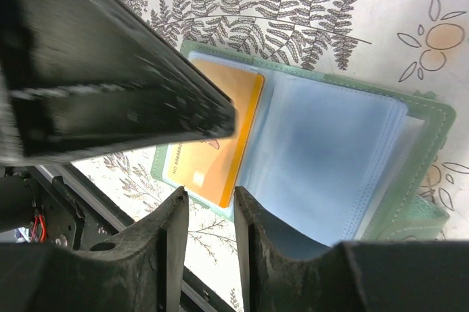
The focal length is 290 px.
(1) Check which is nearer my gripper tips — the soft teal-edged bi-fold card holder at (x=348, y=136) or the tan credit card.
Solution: tan credit card
